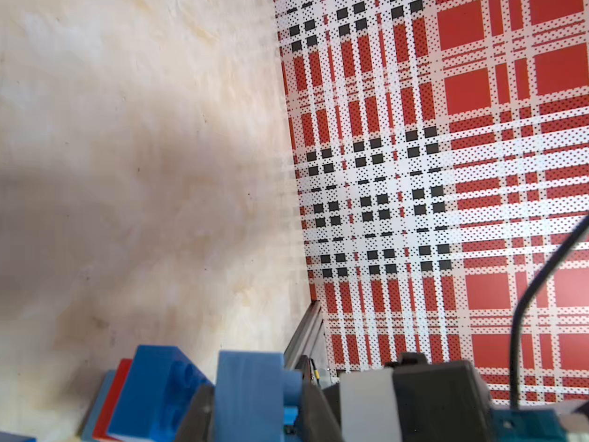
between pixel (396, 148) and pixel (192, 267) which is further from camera pixel (396, 148)
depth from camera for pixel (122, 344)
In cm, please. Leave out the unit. 17.2
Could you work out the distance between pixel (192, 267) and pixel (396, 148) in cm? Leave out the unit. 54.3
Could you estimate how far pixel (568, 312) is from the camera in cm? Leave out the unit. 64.8
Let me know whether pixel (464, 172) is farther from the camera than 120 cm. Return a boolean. false
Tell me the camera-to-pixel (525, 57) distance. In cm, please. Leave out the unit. 61.8
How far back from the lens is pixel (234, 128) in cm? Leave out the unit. 36.6
